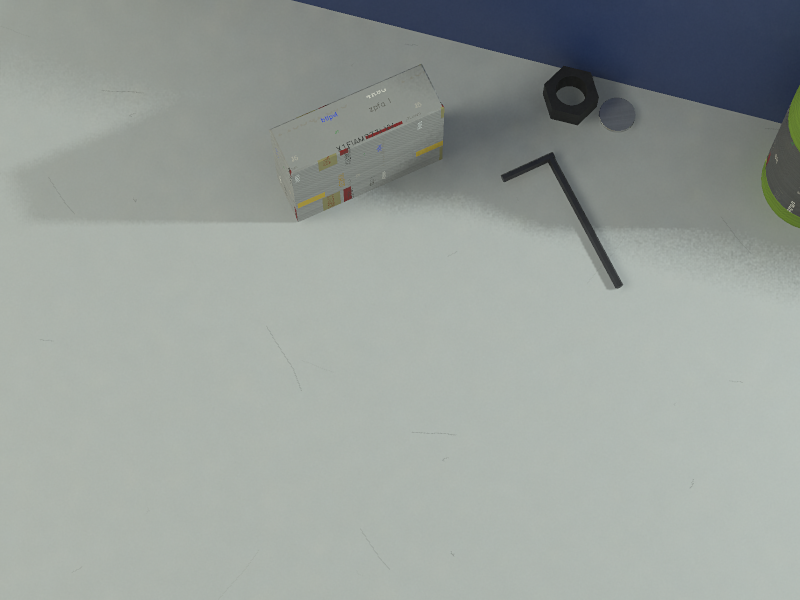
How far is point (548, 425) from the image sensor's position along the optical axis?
1049mm

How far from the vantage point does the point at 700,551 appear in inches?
40.54

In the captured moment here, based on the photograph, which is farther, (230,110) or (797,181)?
(230,110)

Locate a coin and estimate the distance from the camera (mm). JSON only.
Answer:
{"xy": [617, 115], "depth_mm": 1098}

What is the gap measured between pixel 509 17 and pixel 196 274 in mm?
209

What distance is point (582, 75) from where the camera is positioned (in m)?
1.09

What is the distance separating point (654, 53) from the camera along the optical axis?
3.481 feet

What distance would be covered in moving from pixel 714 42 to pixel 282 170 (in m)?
0.23

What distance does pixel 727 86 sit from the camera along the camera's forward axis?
1074 mm

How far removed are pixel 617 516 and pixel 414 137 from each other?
0.22 meters

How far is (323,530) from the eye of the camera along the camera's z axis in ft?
3.39

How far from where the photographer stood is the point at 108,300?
3.512 ft

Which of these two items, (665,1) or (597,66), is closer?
(665,1)

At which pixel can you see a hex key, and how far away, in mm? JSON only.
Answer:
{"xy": [574, 205], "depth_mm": 1081}

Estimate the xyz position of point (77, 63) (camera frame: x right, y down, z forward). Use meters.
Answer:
(-0.173, -0.127, 1.111)

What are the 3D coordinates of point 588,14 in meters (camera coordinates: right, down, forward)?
(0.095, -0.143, 1.040)

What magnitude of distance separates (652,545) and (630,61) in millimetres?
251

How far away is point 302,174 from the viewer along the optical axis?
40.26 inches
